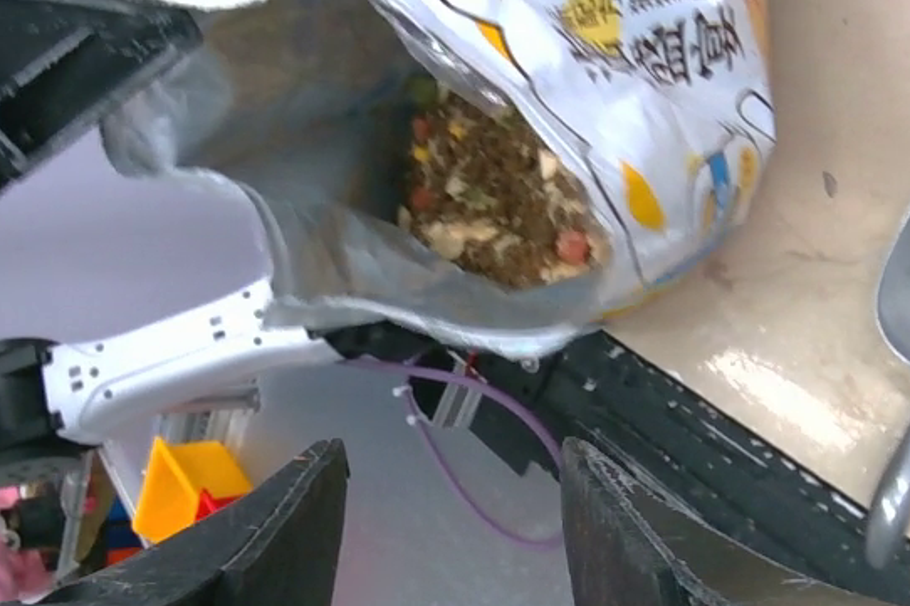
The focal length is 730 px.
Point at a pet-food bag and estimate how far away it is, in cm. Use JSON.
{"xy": [365, 98], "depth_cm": 36.7}
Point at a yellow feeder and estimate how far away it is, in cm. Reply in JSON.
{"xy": [197, 480], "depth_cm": 80.7}
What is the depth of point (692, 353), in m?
0.455
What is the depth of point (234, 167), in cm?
31.2
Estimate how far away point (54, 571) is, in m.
1.555
